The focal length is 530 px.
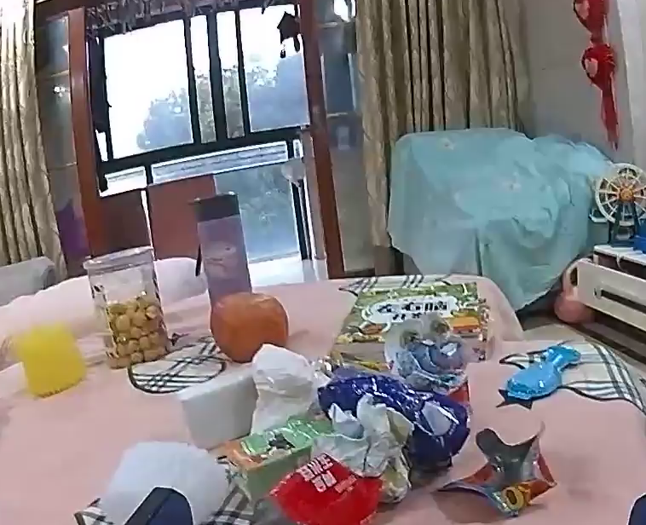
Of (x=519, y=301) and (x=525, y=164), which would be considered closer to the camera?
(x=519, y=301)

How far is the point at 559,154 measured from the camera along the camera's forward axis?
6.777 ft

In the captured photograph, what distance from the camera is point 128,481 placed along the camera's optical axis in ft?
0.979

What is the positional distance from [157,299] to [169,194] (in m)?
3.602

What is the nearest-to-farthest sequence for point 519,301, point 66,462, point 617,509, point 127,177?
point 617,509 < point 66,462 < point 519,301 < point 127,177

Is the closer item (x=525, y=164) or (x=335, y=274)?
(x=525, y=164)

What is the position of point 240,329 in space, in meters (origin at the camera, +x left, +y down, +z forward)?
(0.095, 0.075, 0.597)

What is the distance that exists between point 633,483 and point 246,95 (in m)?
4.237

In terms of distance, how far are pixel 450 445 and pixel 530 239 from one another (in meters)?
1.737

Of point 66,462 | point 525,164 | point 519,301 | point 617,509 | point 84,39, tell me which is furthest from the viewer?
point 84,39

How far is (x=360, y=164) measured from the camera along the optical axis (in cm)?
293.5

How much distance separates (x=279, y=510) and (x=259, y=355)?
20.3cm

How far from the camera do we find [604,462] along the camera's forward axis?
0.296m

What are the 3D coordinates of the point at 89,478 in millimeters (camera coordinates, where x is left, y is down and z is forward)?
(203, 170, 383)

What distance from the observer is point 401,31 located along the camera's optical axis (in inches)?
104.23

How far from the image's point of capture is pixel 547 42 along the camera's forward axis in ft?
8.281

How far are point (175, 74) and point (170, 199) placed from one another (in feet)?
3.366

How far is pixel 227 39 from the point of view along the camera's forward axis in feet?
13.190

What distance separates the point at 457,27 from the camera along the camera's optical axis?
8.820 feet

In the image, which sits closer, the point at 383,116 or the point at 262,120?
the point at 383,116

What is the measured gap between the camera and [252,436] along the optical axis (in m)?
0.358

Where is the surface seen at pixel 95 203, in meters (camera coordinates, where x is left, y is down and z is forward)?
(1.299, -0.368, 2.795)

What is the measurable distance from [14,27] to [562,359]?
119.85 inches
